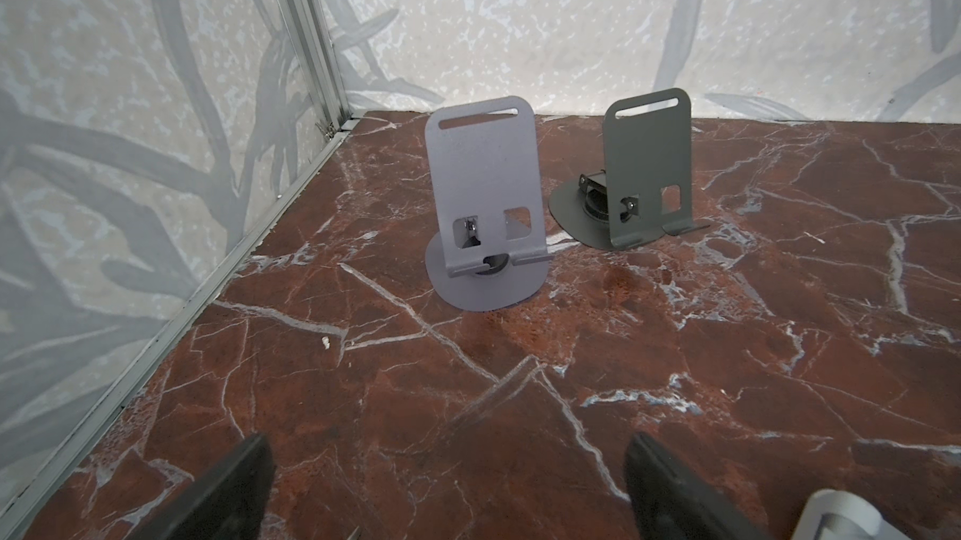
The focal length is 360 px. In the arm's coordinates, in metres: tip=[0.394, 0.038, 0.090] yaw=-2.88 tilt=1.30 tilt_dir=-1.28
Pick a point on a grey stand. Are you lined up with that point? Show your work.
Grey stand: pixel (473, 199)
Spot straight below the gripper: (467, 530)
Gap right in the picture ≈ 0.012 m
Gap up in the picture ≈ 0.123 m
Picture right, in the arm's axes = (cos(yaw), sin(yaw)) = (cos(-2.88), sin(-2.88)) = (-0.966, -0.259)
Picture up, in the arm's axes = (-sin(yaw), cos(yaw)) = (0.259, -0.966)
Move = gap right · picture right + gap up · picture up = 0.012 · (-0.966, -0.259) + 0.123 · (0.259, -0.966) = (0.020, -0.122) m
Goal = tip + move = (0.394, 0.038) + (0.020, -0.122) = (0.414, -0.084) m
Length of the move = √(0.020² + (-0.122)²) = 0.124 m
Lined up (within 0.02 m)? 0.124 ≥ 0.02, so no
